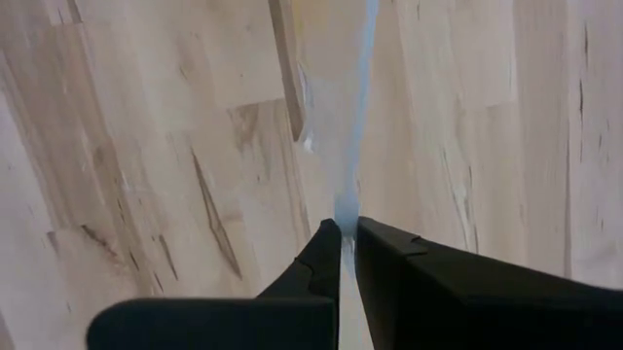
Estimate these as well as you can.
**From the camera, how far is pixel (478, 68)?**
Roughly 23.3 centimetres.

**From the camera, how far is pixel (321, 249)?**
Roughly 8.0 centimetres.

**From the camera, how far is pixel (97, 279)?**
Roughly 22.2 centimetres.

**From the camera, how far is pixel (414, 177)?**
Roughly 24.1 centimetres.

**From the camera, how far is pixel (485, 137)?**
Roughly 24.3 centimetres.

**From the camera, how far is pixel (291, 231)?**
Roughly 23.5 centimetres.

